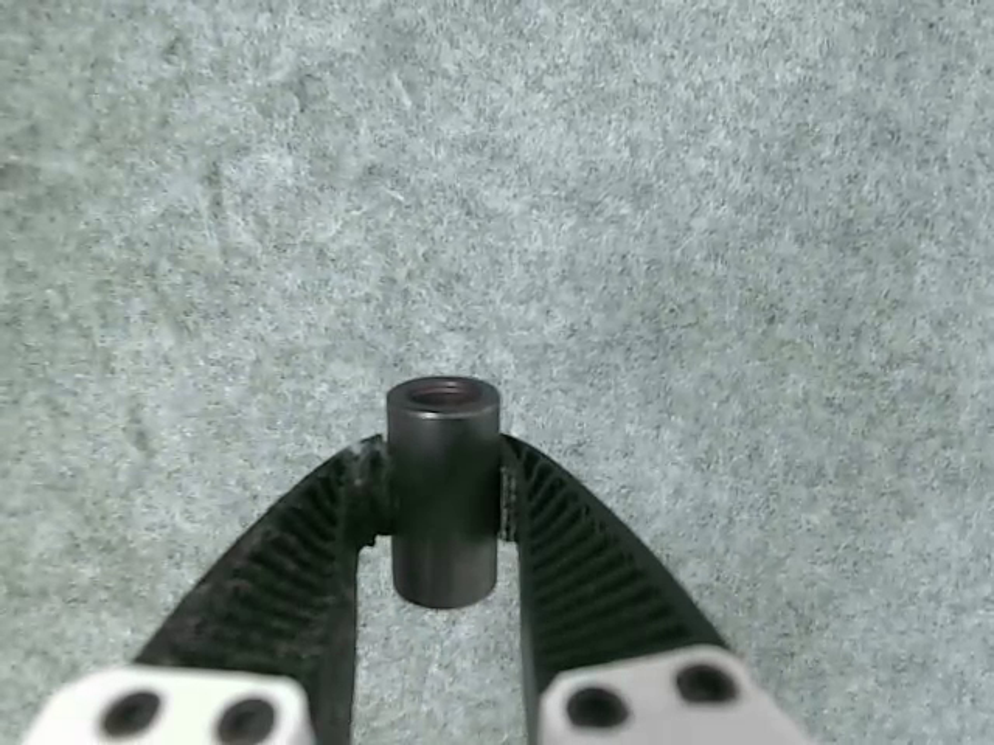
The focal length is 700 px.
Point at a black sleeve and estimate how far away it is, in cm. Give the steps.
Location: (444, 520)
Edge pixels: (444, 377), (444, 607)
Size in the image = 607 - 377 = 230 px
Real size ≈ 4.3 cm
Depth = focal length · real size / size in the image = 700 · 4.3 / 230 = 13.1 cm
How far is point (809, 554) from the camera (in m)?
0.240
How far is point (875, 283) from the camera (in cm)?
22.7
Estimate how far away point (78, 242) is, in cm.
19.1
